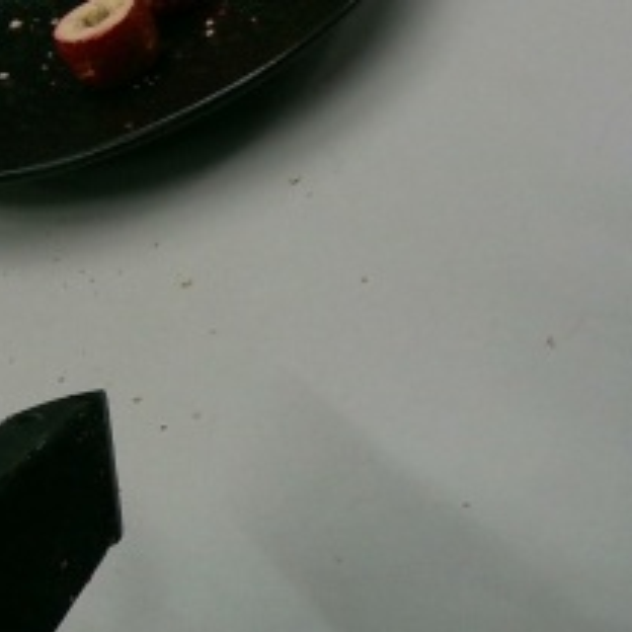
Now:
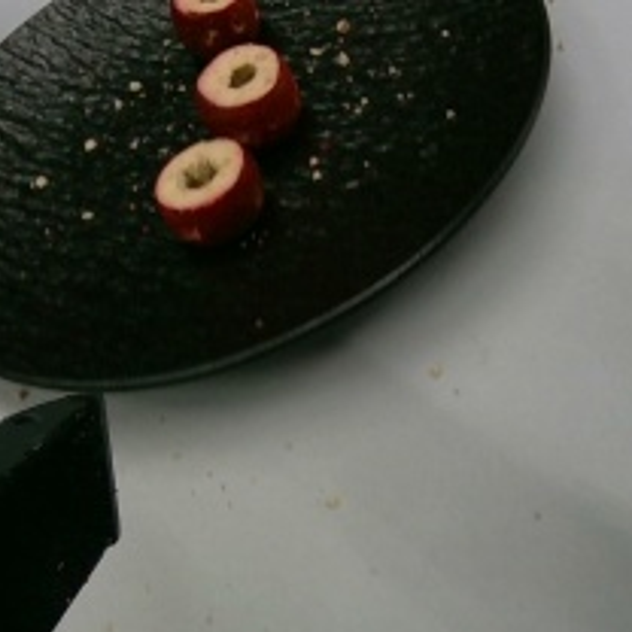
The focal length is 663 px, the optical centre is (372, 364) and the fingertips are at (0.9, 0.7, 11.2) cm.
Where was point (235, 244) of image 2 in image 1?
[128, 86]
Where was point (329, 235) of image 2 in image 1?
[210, 69]
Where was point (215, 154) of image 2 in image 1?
[110, 2]
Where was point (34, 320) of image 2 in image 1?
out of view
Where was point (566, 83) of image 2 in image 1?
out of view
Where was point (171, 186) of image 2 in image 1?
[69, 27]
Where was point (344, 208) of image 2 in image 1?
[228, 52]
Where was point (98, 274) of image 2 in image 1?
[4, 117]
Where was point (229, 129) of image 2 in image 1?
out of view
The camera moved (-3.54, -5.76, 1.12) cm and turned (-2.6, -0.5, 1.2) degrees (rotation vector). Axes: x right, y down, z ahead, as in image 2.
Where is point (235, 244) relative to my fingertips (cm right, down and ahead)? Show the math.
In image 1: (128, 86)
Lens distortion: small
Without the rotation = (128, 86) rotated by (2.6, 0.5, -1.2) degrees = (124, 56)
Shift in y = 56 - 244 = -188 px
Pixels from centre = 56 - 364 = -308 px
Depth = (focal length × move down - pixels from centre × move ahead) / shift = (663 × (-5.76) - (-308) × 1.12) / (-188) = (-3818.88 - (-344.96)) / (-188) = -3473.92 / (-188) = 18.5 cm
Right of the camera = (x - centre x) × depth / focal length = (235 - 372) × 18.5 / 663 = -3.8 cm
Down from the camera = (y - centre y) × depth / focal length = (244 - 364) × 18.5 / 663 = -3.3 cm
Offset = (right, down, depth) - fingertips = (-3.8, -3.3, 18.5) - (0.9, 0.7, 11.2) = (-4.7, -4.0, 7.3) cm
Is that point where the fingertips would close? no
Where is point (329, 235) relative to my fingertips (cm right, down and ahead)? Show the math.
In image 1: (210, 69)
Lens distortion: small
Without the rotation = (210, 69) rotated by (2.6, 0.5, -1.2) degrees = (206, 36)
Shift in y = 36 - 235 = -199 px
Pixels from centre = 36 - 364 = -328 px
Depth = (focal length × move down - pixels from centre × move ahead) / shift = (663 × (-5.76) - (-328) × 1.12) / (-199) = (-3818.88 - (-367.36)) / (-199) = -3451.52 / (-199) = 17.3 cm
Right of the camera = (x - centre x) × depth / focal length = (329 - 372) × 17.3 / 663 = -1.1 cm
Down from the camera = (y - centre y) × depth / focal length = (235 - 364) × 17.3 / 663 = -3.4 cm
Offset = (right, down, depth) - fingertips = (-1.1, -3.4, 17.3) - (0.9, 0.7, 11.2) = (-2.0, -4.1, 6.1) cm
Is that point where the fingertips would close? no
